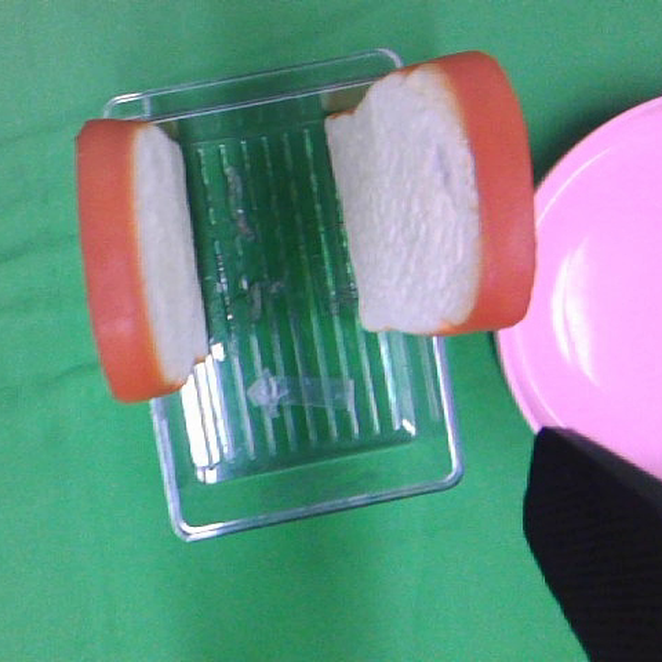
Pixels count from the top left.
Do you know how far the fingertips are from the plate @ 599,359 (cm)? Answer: roughly 29.4 centimetres
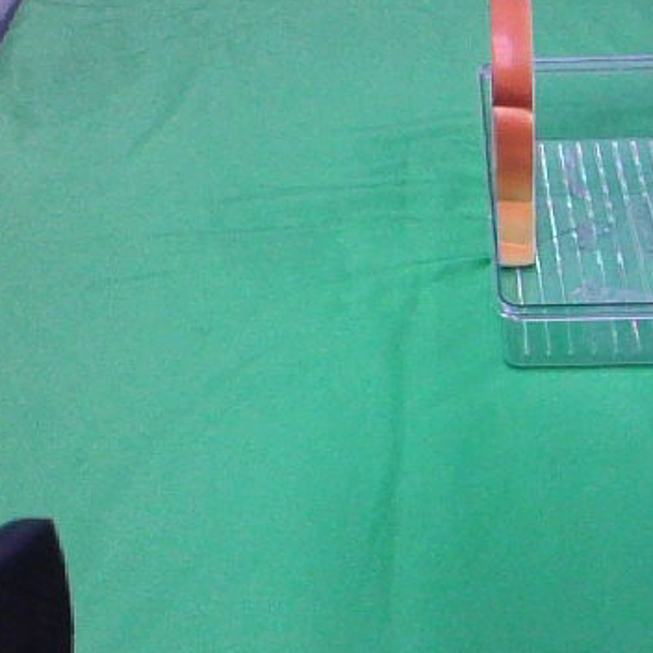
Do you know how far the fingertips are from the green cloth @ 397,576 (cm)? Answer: roughly 27.0 centimetres
